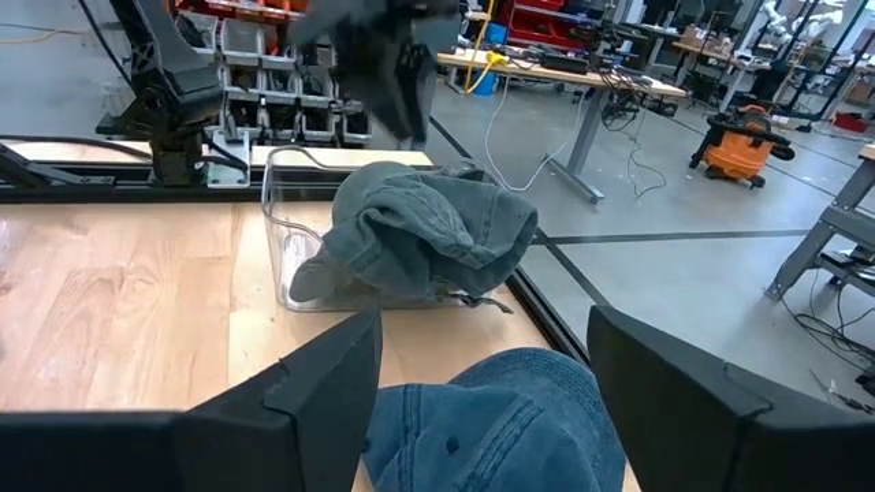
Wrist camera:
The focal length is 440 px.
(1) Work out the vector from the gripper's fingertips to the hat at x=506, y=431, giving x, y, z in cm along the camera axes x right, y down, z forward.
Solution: (3.3, 10.1, 17.6)
